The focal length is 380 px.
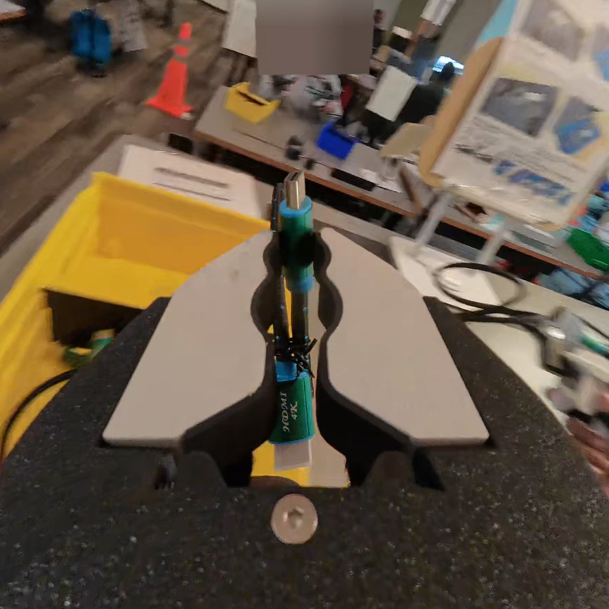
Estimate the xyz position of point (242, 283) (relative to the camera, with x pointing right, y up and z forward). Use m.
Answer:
(-0.016, 0.006, 0.100)

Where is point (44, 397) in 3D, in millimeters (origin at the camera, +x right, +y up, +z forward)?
(-212, -73, 314)

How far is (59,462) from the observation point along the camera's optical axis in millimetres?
62

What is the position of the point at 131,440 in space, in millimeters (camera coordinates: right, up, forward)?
(-29, -22, 66)

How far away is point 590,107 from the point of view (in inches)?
23.18

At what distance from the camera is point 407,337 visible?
0.085 meters

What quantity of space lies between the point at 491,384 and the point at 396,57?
392.0 centimetres

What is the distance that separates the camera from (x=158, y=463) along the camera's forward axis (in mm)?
63

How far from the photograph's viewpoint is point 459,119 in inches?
22.69

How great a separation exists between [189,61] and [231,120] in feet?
10.069

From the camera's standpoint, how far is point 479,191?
64.5cm

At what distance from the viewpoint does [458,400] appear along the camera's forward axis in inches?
2.86

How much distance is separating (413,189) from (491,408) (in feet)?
7.308

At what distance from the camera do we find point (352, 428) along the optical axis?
2.86 inches

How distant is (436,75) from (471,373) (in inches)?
173.80

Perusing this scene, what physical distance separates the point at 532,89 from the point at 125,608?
73.8 centimetres

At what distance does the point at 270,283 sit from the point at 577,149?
2.454 ft

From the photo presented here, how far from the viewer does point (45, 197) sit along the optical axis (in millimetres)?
1903
